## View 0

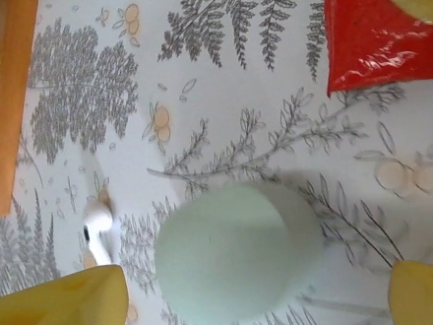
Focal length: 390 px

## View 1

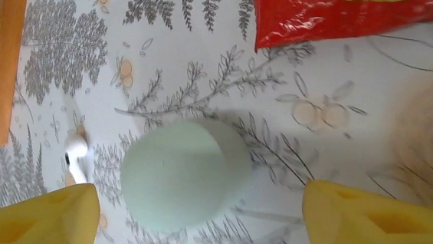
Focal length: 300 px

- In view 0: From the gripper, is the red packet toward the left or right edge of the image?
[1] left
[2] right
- 2
